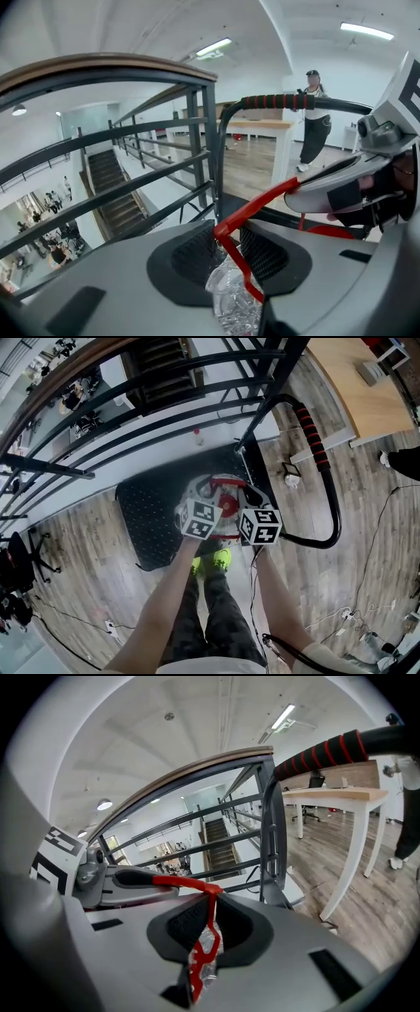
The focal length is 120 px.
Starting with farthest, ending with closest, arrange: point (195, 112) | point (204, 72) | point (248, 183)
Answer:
1. point (248, 183)
2. point (195, 112)
3. point (204, 72)

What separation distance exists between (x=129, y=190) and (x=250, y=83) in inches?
186.56

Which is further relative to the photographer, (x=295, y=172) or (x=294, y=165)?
(x=294, y=165)

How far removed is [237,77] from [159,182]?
4.49 m

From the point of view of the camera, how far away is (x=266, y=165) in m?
1.86

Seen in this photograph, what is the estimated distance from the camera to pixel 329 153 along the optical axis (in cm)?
215.1

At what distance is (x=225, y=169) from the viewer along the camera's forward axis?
74.00 inches

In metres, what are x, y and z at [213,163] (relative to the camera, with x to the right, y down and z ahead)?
(0.020, -0.026, 0.670)

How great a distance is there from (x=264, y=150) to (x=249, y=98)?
9.030 ft

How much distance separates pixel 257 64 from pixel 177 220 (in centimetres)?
492.0

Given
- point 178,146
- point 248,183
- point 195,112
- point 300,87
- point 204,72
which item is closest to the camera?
point 204,72

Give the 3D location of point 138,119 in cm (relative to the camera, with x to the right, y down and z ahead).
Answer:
(-345.8, -223.8, 494.4)

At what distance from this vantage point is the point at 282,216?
0.926ft

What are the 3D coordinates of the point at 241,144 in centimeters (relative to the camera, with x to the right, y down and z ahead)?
(92.5, -69.2, 335.9)

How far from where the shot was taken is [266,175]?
157.1 centimetres

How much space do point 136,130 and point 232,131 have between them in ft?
1.84

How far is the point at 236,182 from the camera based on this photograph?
149.8 cm

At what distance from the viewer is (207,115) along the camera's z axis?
1.835ft

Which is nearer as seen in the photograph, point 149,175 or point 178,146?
point 149,175

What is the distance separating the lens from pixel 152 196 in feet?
5.99

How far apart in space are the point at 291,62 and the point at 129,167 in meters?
5.07

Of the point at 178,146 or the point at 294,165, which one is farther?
the point at 294,165

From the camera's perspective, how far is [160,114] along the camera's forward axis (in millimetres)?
5434
